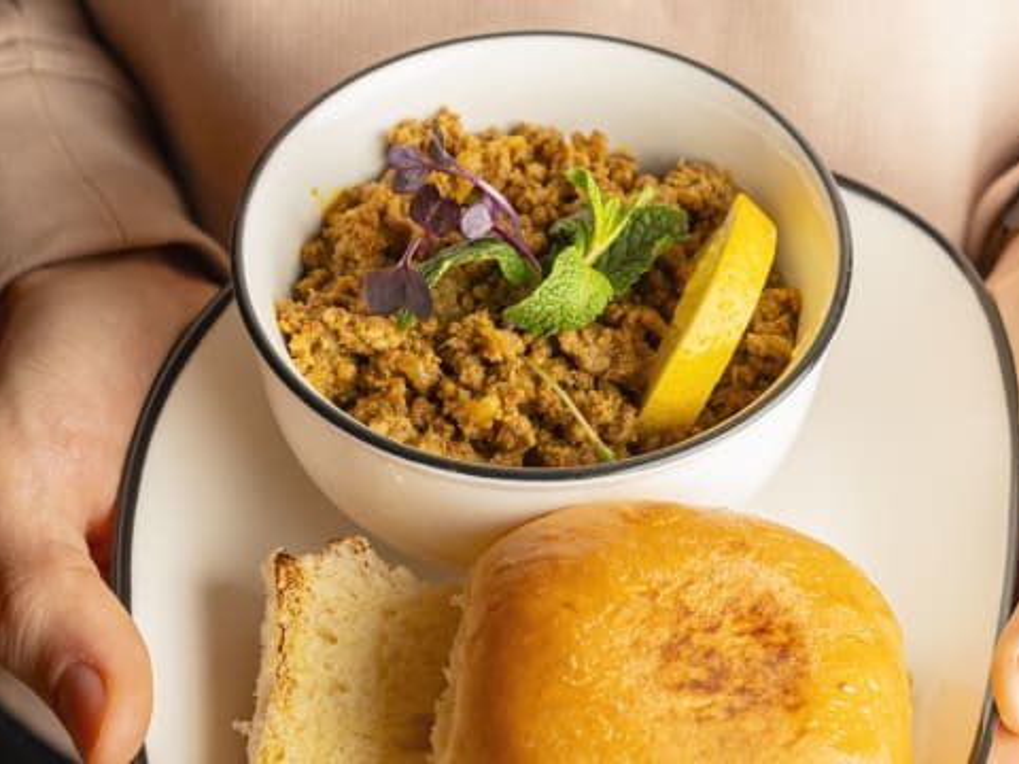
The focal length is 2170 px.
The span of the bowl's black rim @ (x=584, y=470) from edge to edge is 0.128 m.
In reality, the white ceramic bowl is 0.137 m wide.
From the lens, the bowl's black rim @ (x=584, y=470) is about 0.446 m away.
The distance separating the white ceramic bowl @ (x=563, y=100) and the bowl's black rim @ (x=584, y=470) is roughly 0.119 m.
